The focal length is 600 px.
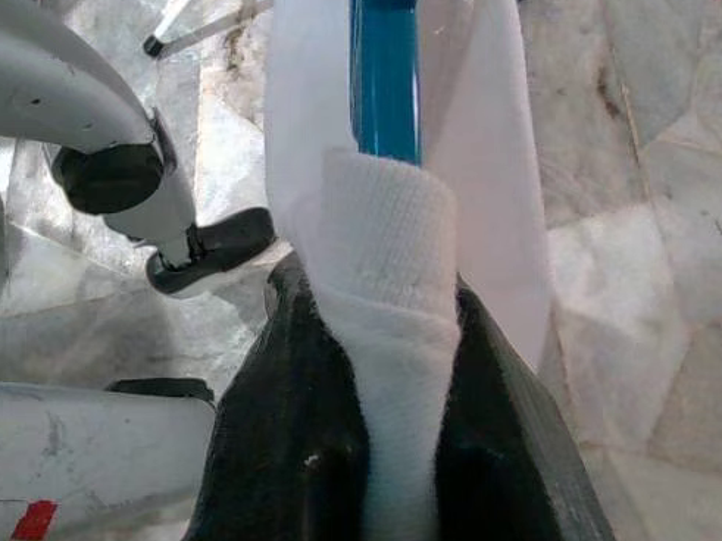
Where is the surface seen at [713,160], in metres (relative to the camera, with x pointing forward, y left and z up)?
(0.790, -0.451, 0.141)

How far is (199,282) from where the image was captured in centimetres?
78.7

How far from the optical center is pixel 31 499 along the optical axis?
0.791 ft

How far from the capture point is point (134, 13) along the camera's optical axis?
938 mm

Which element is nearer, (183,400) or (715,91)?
(183,400)

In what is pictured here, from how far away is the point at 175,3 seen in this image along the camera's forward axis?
34.29 inches

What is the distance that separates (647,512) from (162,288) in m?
0.628

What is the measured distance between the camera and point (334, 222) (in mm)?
64

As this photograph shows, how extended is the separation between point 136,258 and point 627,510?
67.9cm

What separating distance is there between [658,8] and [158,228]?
0.762m

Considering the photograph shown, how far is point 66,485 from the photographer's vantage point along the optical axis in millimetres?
256

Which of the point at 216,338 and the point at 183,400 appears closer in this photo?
the point at 183,400

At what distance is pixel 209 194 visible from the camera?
82.3 centimetres

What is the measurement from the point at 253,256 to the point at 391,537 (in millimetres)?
744

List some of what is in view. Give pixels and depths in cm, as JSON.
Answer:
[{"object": "blue bar", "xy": [388, 38], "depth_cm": 7.6}, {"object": "folded cloth", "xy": [388, 247], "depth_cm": 6.1}]

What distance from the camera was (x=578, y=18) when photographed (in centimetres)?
86.7

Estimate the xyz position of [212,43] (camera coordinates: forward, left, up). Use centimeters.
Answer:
(90.1, 23.0, 35.1)

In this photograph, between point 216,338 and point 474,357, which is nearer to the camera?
point 474,357
